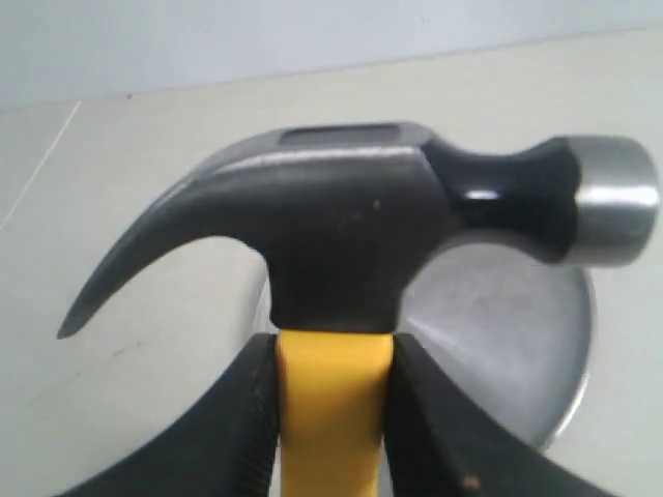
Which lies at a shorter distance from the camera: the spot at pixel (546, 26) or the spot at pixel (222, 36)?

That's the spot at pixel (546, 26).

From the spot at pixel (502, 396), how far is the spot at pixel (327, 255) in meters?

They're about 0.282 m apart.

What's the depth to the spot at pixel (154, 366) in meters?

About 0.481 m.

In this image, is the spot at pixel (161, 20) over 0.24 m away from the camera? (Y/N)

Y

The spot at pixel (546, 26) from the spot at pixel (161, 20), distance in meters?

It's about 0.407 m.

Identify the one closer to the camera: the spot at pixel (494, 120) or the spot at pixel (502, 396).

The spot at pixel (502, 396), by the look of it.

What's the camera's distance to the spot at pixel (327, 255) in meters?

Looks like 0.087 m.

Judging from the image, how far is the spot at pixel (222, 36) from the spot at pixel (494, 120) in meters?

0.321 m or so.

